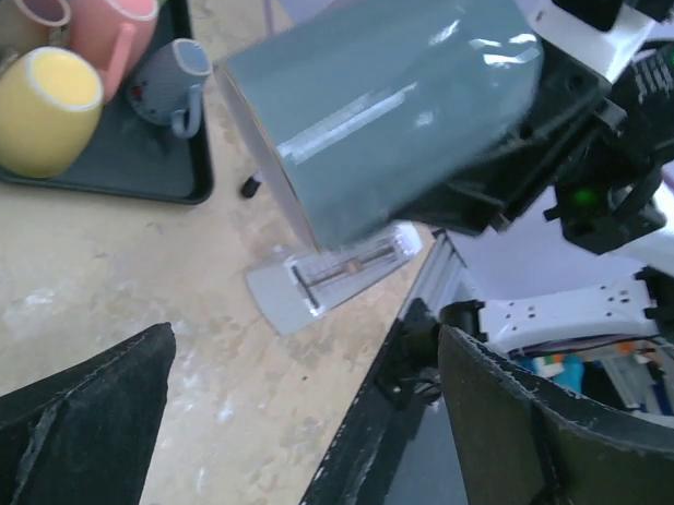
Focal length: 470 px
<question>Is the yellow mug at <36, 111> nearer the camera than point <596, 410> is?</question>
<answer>nope</answer>
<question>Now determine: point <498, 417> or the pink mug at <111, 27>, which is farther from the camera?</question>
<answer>the pink mug at <111, 27></answer>
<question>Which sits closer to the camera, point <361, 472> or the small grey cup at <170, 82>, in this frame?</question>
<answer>the small grey cup at <170, 82></answer>
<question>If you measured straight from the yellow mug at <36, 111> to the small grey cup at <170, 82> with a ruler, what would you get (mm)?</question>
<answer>about 161 millimetres</answer>
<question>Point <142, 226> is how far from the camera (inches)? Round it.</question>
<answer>about 19 inches</answer>
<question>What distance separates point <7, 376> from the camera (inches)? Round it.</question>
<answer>about 14 inches</answer>
